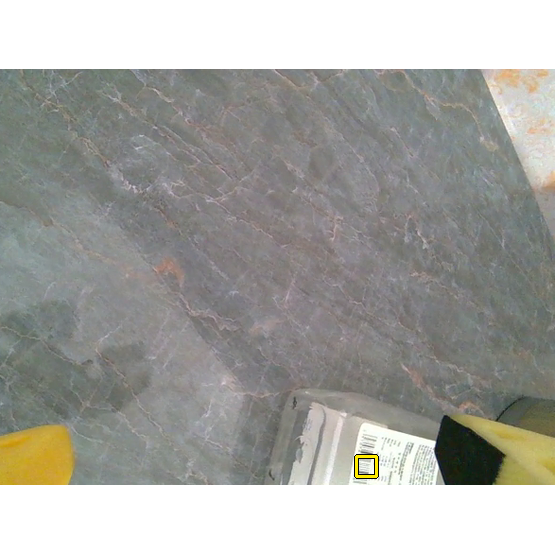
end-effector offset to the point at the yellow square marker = Right: 7 cm, down: 12 cm, forward: 9 cm.
